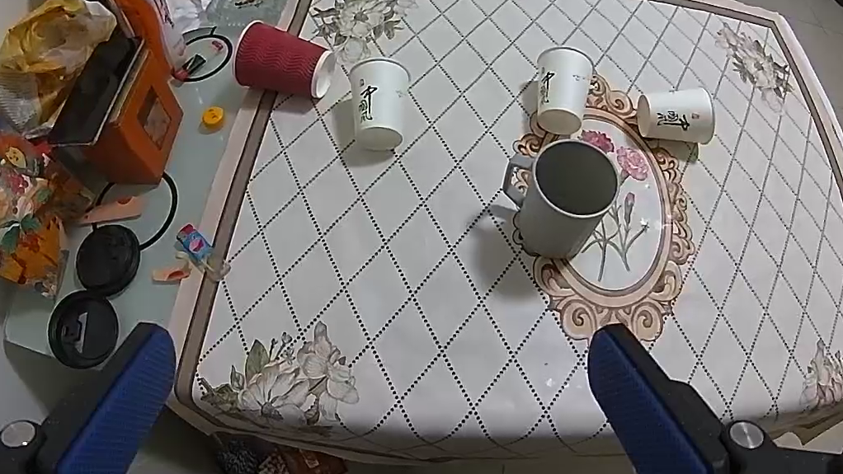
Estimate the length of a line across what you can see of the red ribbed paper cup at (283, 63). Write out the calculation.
Physical size ~ 6.9 cm
Endpoints: (276, 90), (291, 35)
Size in pixels = sqrt((291 - 276)**2 + (90 - 35)**2) = 57 px
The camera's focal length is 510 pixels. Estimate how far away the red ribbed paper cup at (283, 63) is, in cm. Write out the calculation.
Depth = focal length * physical size / size in pixels = 510 * 6.9 / 57 = 61.7 cm
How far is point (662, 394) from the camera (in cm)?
7.9
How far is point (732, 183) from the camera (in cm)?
51.8
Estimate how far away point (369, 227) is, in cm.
52.3
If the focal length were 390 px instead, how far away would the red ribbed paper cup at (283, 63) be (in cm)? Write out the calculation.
Depth = focal length * physical size / size in pixels = 390 * 6.9 / 57 = 47.2 cm
